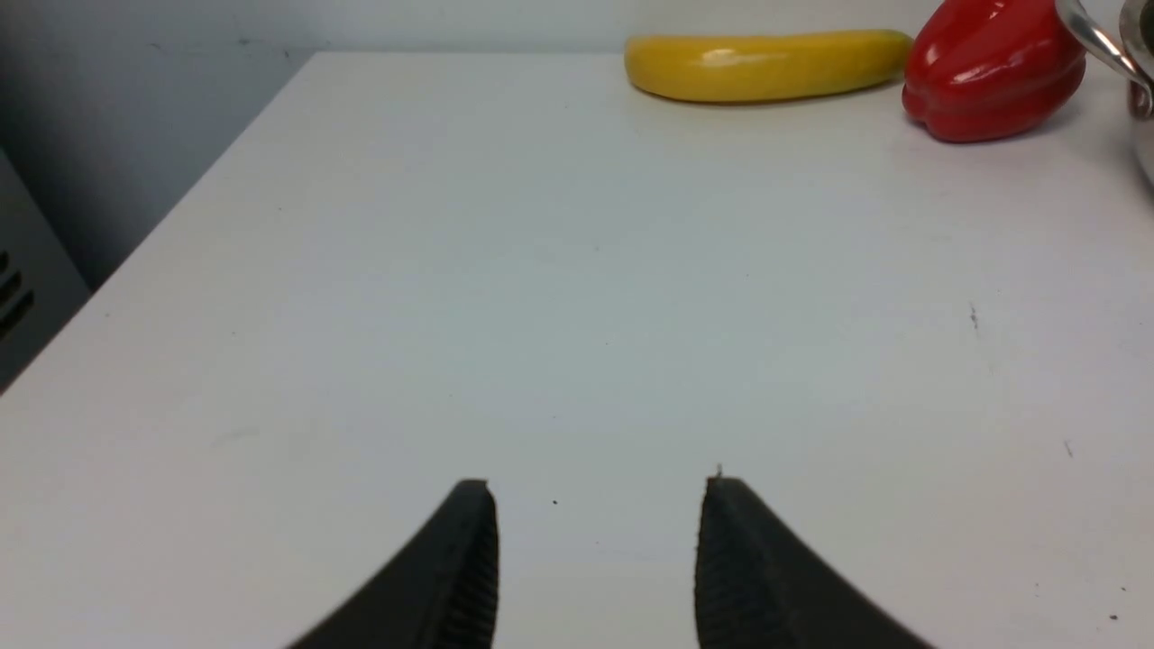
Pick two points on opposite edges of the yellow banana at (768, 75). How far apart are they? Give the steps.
Physical size ≈ 3.5 cm
Edge pixels: (768, 36), (769, 100)
Size in the image = √((769 - 768)² + (100 - 36)²) = 64 px
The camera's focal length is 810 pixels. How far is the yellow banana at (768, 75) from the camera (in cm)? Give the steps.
Depth = focal length × physical size / size in the image = 810 × 3.5 / 64 = 44.3 cm
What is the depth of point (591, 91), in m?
0.51
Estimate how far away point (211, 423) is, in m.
0.31
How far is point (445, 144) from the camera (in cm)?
46.6
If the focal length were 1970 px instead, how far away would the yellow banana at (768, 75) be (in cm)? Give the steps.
Depth = focal length × physical size / size in the image = 1970 × 3.5 / 64 = 107.7 cm
